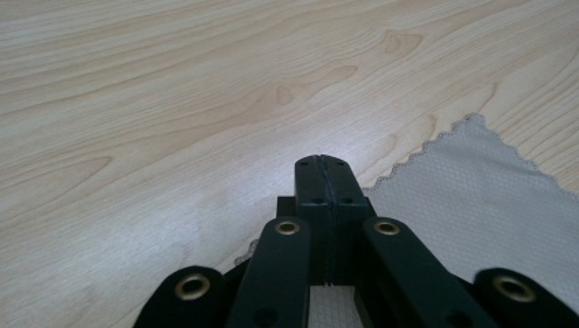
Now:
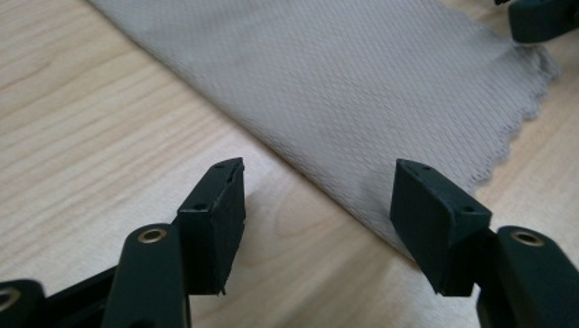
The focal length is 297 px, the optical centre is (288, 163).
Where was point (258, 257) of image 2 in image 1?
out of view
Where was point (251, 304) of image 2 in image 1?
out of view
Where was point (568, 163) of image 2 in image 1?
out of view
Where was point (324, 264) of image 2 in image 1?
out of view
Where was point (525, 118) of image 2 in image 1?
out of view
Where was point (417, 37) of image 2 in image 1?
out of view
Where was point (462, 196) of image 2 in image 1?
on the gripper
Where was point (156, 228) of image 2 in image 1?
on the gripper
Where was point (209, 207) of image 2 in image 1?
on the gripper
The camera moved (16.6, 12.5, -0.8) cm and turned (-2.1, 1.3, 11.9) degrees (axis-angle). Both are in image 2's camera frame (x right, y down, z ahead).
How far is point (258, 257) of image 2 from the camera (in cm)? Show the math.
Same point in image 1: out of view, so can't triangulate
Estimated depth ~ 10.1 cm
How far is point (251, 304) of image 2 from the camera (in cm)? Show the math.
Same point in image 1: out of view, so can't triangulate
Estimated depth ~ 9.4 cm
